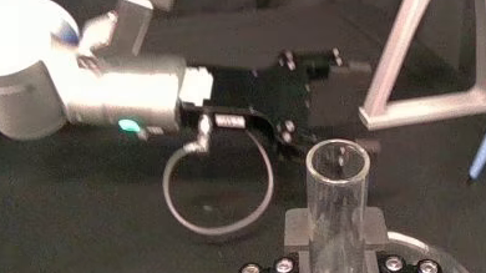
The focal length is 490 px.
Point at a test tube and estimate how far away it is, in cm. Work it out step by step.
Pixel: (338, 165)
Edge pixels: (309, 231), (363, 231)
Apparent size = 363 - 309 = 54 px
Real size ≈ 1.5 cm
Depth = focal length × real size / apparent size = 490 × 1.5 / 54 = 13.6 cm
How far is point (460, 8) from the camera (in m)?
0.889
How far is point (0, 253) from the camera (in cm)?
37.2
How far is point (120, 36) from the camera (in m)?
0.307
